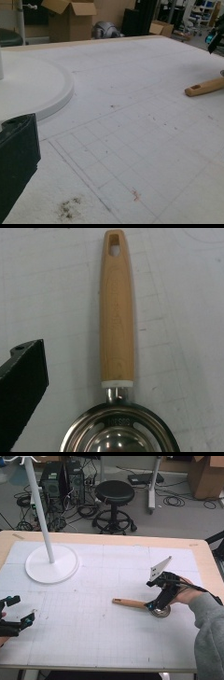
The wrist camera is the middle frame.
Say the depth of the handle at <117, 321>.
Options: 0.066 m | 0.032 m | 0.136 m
0.136 m
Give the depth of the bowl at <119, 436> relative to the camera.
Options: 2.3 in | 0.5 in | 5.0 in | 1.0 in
5.0 in
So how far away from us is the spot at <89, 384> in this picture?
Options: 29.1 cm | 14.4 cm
14.4 cm
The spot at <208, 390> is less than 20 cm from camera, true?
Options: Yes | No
Yes
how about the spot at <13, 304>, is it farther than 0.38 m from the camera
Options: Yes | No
No
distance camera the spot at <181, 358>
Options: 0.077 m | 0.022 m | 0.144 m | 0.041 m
0.144 m
